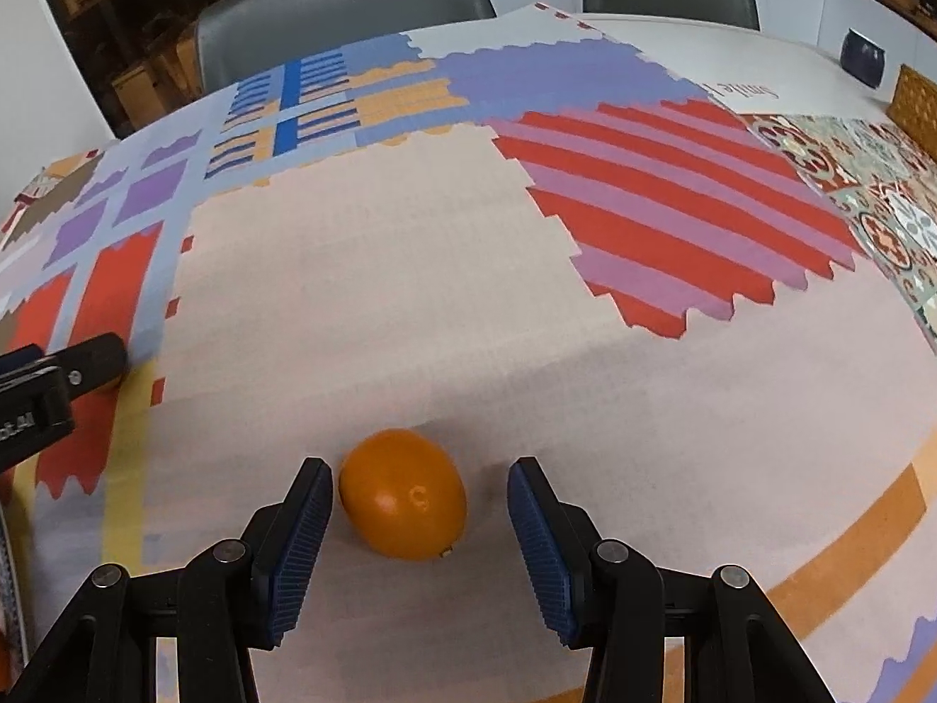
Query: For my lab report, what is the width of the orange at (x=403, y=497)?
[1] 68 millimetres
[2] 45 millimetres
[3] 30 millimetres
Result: [3]
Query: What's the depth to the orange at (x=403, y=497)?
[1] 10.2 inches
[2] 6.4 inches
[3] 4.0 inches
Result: [3]
